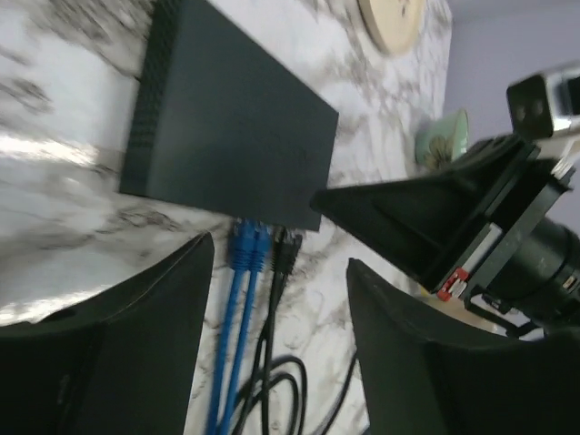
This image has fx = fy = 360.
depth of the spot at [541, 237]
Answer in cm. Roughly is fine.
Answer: 20cm.
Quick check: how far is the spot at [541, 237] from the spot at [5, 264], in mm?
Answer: 260mm.
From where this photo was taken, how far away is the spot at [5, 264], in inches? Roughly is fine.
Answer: 5in.
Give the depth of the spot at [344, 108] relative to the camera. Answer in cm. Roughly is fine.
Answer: 35cm.
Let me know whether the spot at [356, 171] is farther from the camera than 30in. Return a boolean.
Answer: False
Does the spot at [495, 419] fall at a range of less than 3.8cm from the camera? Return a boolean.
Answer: False
